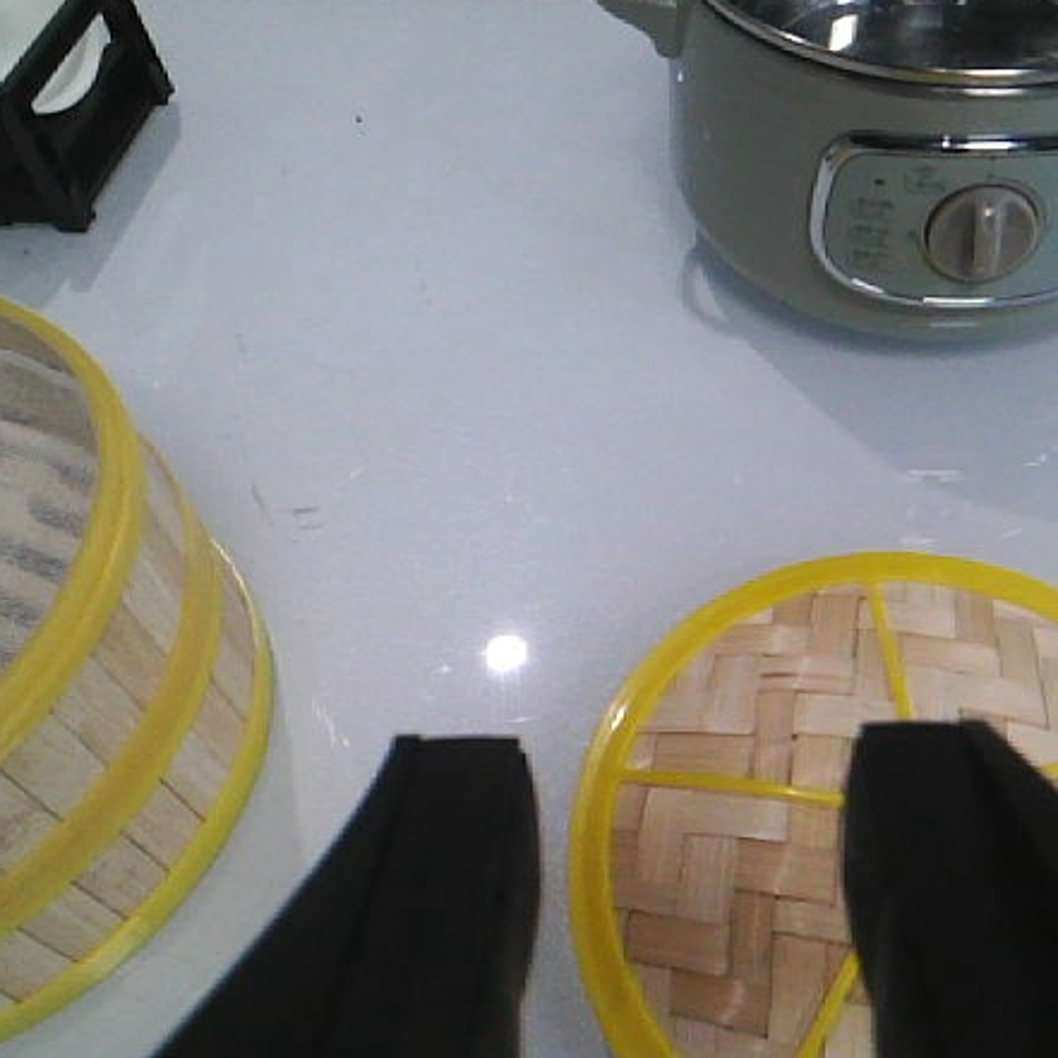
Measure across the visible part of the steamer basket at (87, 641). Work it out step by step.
Actual size ≈ 19.3 cm
Edges: (89, 361), (89, 984)
Size in pixels = 984 - 361 = 623 px
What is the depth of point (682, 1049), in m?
0.34
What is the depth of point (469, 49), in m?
0.68
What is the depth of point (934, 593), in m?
0.42
